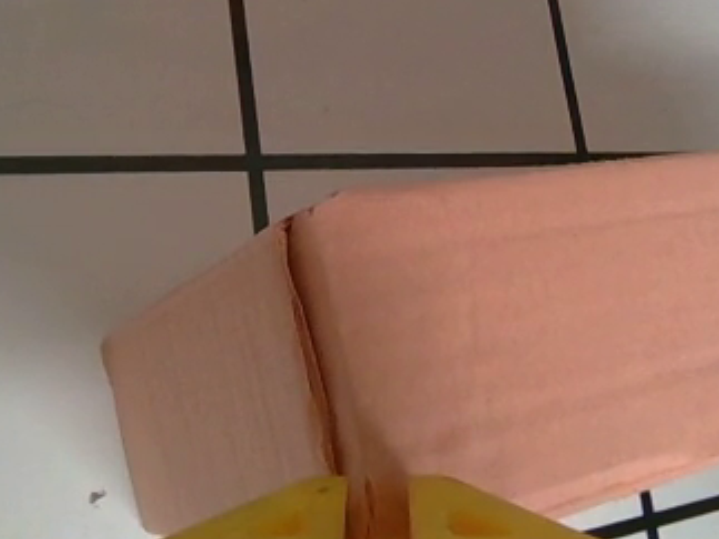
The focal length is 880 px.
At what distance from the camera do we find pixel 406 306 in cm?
10.0

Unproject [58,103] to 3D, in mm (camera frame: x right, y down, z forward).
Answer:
(-65, -36, 189)

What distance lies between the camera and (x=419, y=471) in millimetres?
98

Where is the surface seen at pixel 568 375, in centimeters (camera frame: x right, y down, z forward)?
(2.5, 1.3, 10.8)

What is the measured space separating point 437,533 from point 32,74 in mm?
148

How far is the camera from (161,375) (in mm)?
153

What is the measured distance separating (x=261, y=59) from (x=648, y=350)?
0.13m

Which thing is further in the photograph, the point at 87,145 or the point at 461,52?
the point at 461,52

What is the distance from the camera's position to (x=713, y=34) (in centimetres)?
28.6

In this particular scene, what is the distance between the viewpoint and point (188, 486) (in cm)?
15.0

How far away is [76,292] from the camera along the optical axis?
0.18m

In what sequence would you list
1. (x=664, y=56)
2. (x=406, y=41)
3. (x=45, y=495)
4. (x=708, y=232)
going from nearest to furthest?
(x=708, y=232), (x=45, y=495), (x=406, y=41), (x=664, y=56)

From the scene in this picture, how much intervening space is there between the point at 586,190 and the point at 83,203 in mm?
115

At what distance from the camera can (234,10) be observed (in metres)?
0.21

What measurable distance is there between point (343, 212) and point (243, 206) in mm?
108

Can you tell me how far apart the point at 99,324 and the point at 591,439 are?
0.11 metres

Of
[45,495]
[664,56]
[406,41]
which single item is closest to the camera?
[45,495]

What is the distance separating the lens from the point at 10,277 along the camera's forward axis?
0.587ft

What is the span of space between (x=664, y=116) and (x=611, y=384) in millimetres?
181

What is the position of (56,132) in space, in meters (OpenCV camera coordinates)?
(-0.065, -0.029, 0.188)

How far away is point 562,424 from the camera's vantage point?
10.6 centimetres

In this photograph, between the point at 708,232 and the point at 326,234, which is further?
the point at 708,232

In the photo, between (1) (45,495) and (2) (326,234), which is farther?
(1) (45,495)
